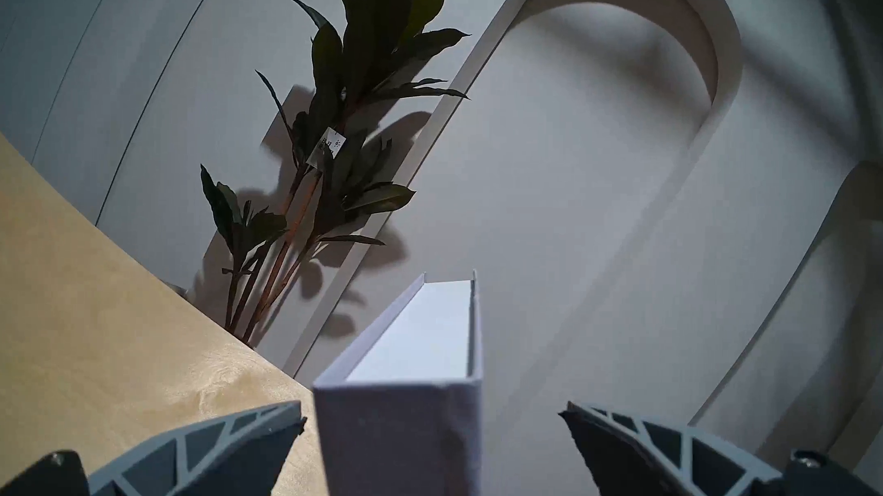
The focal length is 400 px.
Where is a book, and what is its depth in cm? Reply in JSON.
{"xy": [397, 403], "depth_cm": 6.9}
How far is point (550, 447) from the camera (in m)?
1.355
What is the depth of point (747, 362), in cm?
139.8
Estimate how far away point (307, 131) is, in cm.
113.7
